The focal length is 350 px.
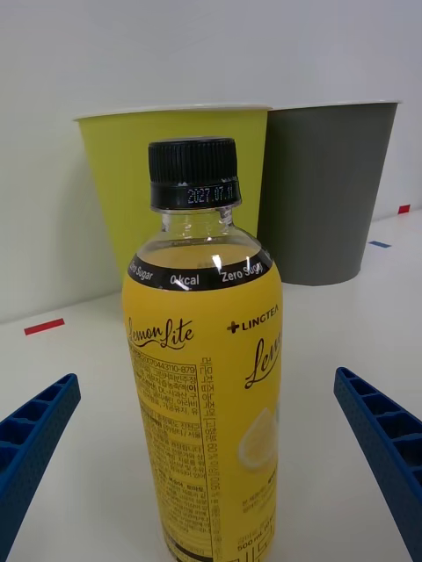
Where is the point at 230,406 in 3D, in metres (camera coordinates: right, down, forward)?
(0.008, 0.044, 0.124)

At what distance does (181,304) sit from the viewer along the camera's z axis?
0.109m

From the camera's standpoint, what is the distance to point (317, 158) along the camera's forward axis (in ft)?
1.340

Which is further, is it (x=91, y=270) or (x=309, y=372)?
(x=91, y=270)

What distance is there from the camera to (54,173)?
0.414m

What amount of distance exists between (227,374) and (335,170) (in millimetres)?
370

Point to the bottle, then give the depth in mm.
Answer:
(203, 377), 117 mm

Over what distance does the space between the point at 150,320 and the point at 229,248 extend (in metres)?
0.036

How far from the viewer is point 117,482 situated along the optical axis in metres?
0.230

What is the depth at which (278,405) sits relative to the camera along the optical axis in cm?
15.0

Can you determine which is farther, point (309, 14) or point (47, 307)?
point (309, 14)

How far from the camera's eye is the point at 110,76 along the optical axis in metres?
0.411

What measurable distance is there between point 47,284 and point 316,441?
0.375 m

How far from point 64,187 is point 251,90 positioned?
308 mm

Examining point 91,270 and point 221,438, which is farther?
point 91,270

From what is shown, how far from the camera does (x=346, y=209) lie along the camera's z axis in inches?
17.33

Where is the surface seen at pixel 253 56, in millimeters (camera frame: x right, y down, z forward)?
(64, -329, 497)

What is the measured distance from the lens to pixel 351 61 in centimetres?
58.1
